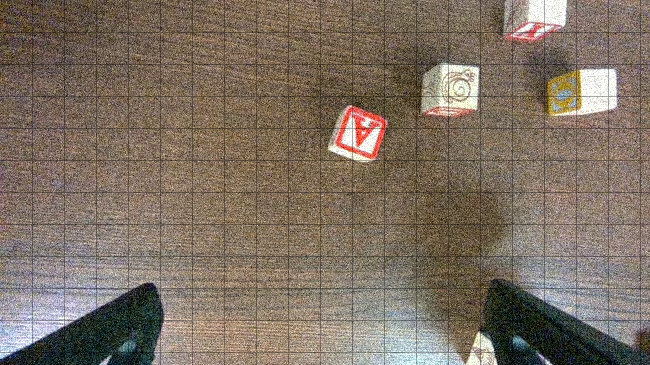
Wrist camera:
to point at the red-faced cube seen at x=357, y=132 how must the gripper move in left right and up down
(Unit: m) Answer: right by 0.023 metres, then up by 0.005 metres
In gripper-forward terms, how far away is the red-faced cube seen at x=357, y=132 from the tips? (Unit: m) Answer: about 0.145 metres
